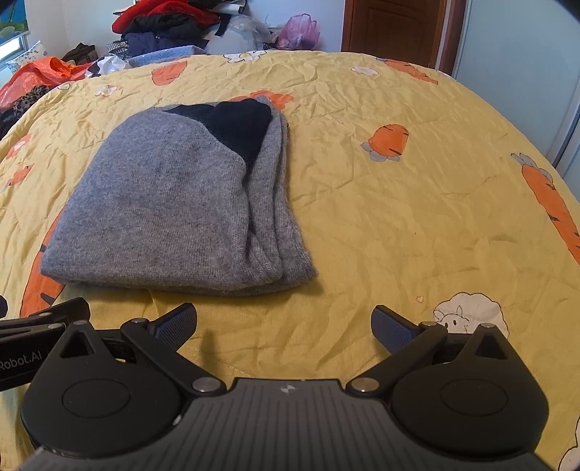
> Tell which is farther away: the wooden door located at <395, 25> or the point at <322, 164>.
the wooden door located at <395, 25>
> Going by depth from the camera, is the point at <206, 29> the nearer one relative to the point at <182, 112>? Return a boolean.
false
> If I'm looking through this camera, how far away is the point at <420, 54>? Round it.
176 centimetres
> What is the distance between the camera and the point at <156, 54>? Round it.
67 centimetres
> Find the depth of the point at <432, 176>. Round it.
25 centimetres
